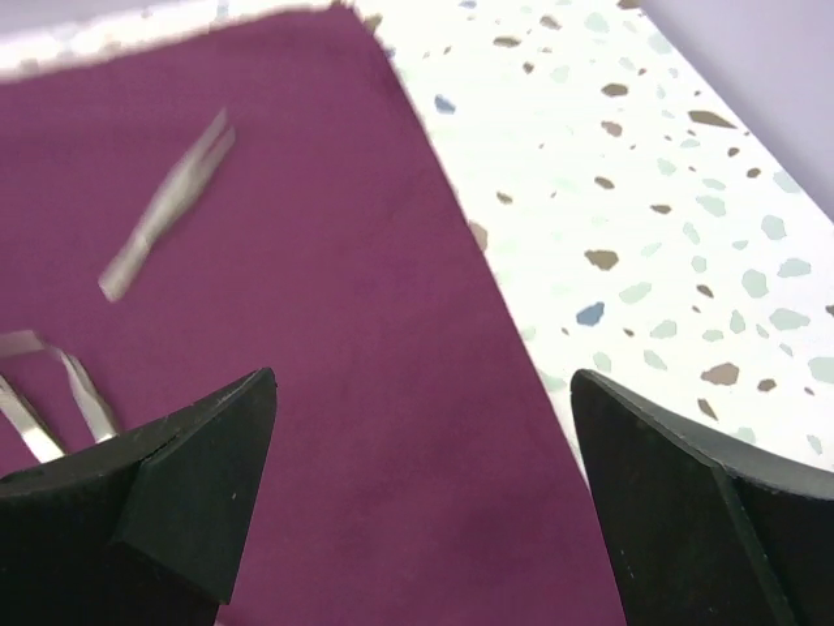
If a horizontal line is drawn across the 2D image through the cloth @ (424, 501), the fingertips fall above it.
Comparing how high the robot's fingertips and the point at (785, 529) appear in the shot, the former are higher.
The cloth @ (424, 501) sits 107 mm from the gripper's fingertips.
